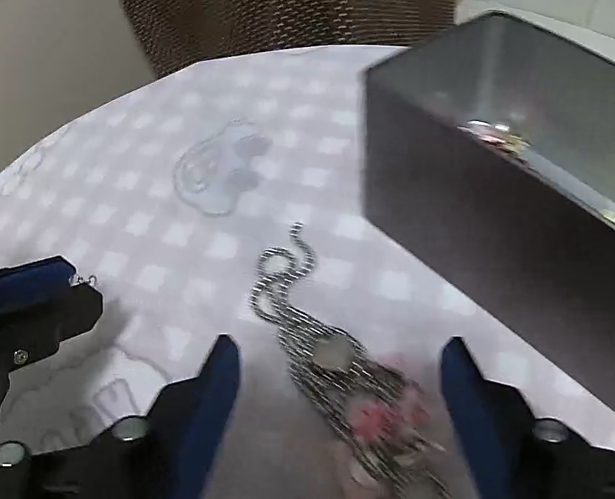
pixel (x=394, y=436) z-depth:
5.0 in
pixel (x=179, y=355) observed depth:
6.1 in
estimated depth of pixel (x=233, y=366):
4.4 in
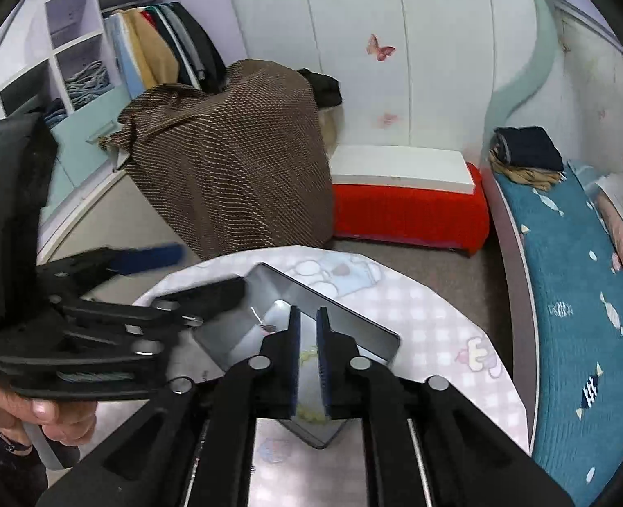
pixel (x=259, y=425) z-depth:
7.4 in
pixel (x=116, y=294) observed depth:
26.4 in
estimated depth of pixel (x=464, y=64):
27.1 in
